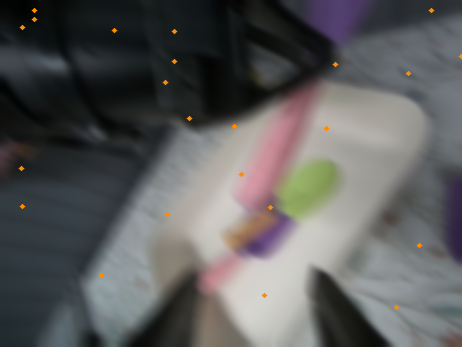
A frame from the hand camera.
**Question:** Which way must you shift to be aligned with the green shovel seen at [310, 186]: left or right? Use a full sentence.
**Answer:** The green shovel seen at [310, 186] is positioned to the gripper's right.

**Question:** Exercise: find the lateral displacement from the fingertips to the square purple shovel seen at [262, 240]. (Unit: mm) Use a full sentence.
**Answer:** In the left-right direction, the square purple shovel seen at [262, 240] is displaced from the claw by 4 millimeters right.

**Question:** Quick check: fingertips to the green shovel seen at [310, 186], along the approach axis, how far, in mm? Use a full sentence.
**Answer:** Moving straight along its axis, the tool tip reaches the level of the green shovel seen at [310, 186] after 188 millimeters.

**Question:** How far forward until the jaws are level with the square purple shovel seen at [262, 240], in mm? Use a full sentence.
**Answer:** The fingertips would come level with the square purple shovel seen at [262, 240] after a forward move of 144 millimeters.

